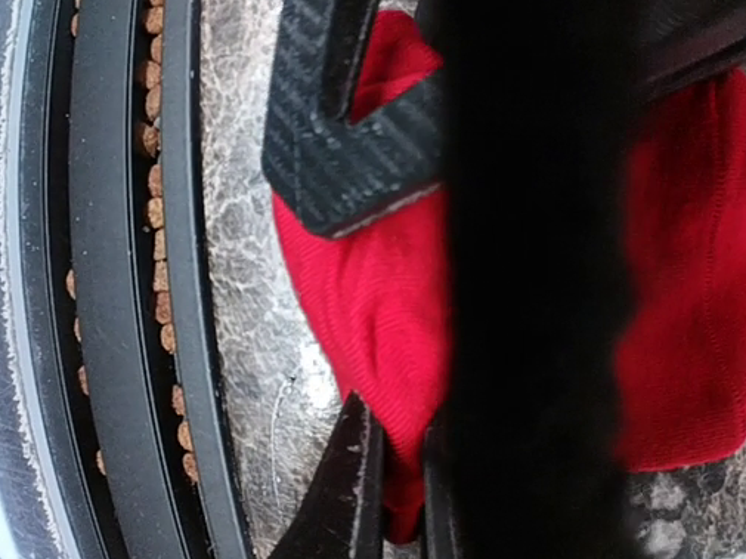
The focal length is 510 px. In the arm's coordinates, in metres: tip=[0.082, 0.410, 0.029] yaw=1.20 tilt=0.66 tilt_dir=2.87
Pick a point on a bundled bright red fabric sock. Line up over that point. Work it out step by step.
Bundled bright red fabric sock: at (703, 352)
Where the gripper would land: (405, 417)
Offset right in the image: about 0.059 m
Offset up in the image: about 0.007 m
Image right, in the arm's axes = (cos(yaw), sin(yaw)) = (cos(1.20), sin(1.20)) = (0.362, 0.932)
Image up, in the arm's axes = (-sin(yaw), cos(yaw)) = (-0.932, 0.362)
Move = offset right * image right + offset up * image up = 0.059 * (0.362, 0.932) + 0.007 * (-0.932, 0.362) = (0.015, 0.058) m
Target = tip + move = (0.082, 0.410) + (0.015, 0.058) = (0.097, 0.468) m
Distance to move = sqrt(0.015^2 + 0.058^2) = 0.060 m
Lined up to begin with (within 0.02 m)? 0.060 >= 0.02, so no
